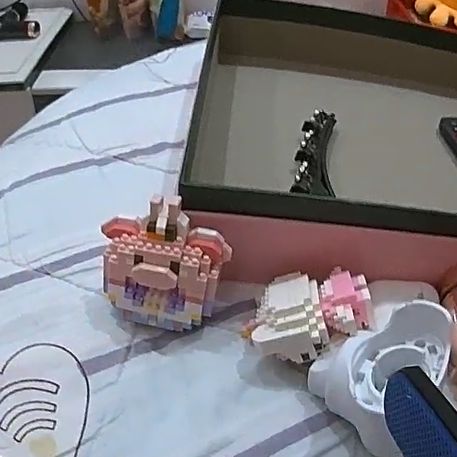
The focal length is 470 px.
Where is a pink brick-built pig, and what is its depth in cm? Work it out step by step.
Pixel: (160, 265)
Edges: (110, 220), (212, 309)
Size in pixels = sqrt((212 - 110)^2 + (309 - 220)^2) = 135 px
True size: about 6.0 cm
Depth = focal length * true size / size in pixels = 470 * 6.0 / 135 = 20.9 cm
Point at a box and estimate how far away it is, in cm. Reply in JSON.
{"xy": [407, 217], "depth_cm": 19.4}
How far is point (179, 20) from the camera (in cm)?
105.0
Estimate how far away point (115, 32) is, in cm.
110.4
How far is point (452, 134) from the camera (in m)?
0.303
